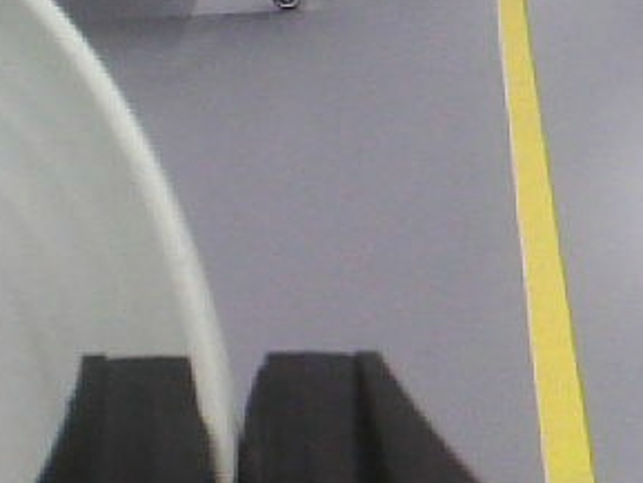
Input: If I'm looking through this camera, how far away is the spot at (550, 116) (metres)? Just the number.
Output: 1.95
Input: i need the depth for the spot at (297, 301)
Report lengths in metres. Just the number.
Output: 1.63
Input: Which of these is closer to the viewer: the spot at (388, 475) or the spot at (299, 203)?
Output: spot at (388, 475)
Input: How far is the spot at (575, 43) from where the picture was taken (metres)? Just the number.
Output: 2.15
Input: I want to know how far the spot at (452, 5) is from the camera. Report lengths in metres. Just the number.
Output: 2.33
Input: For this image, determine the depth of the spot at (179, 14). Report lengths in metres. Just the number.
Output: 2.48
